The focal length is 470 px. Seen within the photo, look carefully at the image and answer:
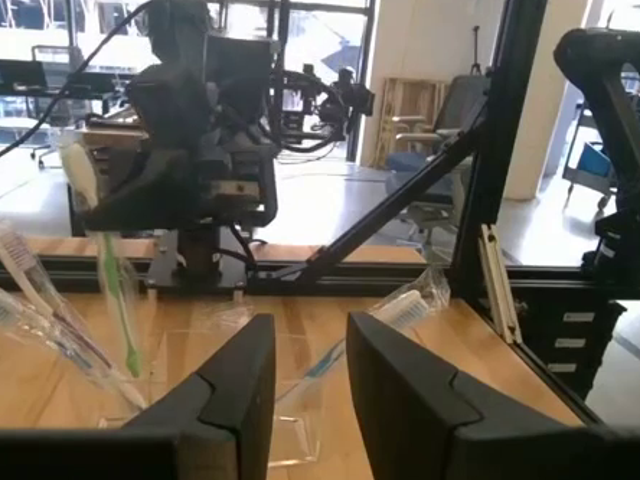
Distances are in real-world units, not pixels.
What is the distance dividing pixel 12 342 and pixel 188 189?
28.8 centimetres

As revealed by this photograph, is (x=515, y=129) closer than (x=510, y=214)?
Yes

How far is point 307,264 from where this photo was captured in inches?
24.20

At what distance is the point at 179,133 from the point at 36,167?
13.995 ft

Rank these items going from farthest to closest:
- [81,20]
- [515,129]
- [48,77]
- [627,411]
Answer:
[81,20], [48,77], [627,411], [515,129]

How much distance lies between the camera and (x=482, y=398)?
0.222 ft

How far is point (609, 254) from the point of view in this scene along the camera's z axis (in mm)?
710

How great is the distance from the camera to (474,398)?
67mm

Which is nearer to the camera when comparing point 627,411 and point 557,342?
point 557,342

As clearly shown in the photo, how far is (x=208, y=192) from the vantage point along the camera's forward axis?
33.8cm

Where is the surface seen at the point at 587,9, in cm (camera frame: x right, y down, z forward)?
(201.4, -175.1, 374.6)

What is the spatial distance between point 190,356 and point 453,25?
13.377 feet

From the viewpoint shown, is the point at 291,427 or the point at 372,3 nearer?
the point at 291,427

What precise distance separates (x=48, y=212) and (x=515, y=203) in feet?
12.263

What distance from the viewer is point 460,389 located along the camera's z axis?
0.070 metres

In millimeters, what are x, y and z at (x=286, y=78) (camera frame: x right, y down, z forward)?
(-32, -148, 429)

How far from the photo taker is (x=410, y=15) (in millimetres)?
3841

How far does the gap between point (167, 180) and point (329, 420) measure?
243 millimetres

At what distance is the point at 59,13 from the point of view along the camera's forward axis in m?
3.526

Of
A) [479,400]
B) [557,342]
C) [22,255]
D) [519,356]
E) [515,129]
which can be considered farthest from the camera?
[557,342]

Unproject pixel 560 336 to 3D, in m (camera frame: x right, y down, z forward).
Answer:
(0.338, 0.137, 0.695)

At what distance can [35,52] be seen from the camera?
353.7 centimetres

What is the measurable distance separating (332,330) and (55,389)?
0.291m
